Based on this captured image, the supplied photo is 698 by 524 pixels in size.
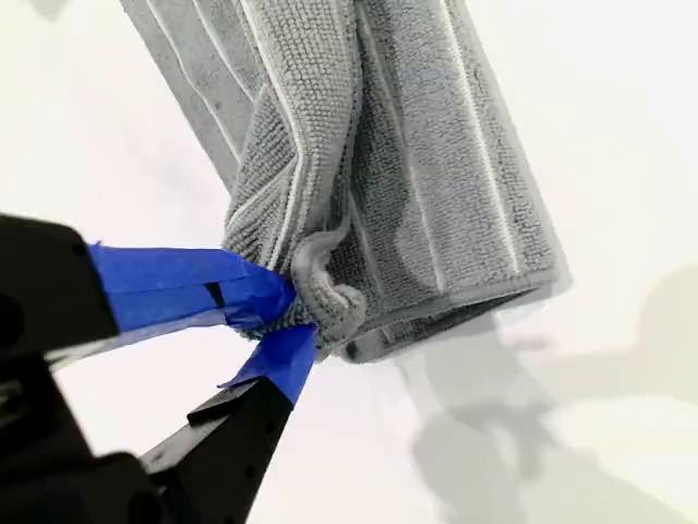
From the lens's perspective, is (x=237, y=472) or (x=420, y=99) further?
(x=420, y=99)

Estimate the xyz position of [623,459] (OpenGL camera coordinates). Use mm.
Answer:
(91, -67, -167)

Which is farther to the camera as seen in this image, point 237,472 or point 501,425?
point 501,425

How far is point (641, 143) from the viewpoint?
0.505ft

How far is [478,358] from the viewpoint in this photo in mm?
188

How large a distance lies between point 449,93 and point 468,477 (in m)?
0.144

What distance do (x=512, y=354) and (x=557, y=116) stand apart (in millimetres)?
84

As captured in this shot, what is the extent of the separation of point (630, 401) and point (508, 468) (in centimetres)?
5.1

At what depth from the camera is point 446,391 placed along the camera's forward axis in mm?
196

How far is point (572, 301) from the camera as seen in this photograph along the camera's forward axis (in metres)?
0.169

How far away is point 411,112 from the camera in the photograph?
0.534 ft

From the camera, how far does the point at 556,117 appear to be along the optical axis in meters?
0.165

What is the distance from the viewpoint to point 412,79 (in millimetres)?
164

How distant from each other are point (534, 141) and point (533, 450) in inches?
4.35

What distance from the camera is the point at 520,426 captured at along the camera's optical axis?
0.182m

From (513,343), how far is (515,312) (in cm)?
1.1

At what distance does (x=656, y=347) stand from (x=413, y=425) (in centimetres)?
9.5

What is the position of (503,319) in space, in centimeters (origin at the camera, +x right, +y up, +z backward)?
(5.5, -2.1, -18.1)

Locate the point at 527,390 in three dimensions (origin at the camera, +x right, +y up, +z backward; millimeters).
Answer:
(63, -47, -179)

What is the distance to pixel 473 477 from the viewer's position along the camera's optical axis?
194mm

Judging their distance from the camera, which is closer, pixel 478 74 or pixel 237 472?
pixel 237 472
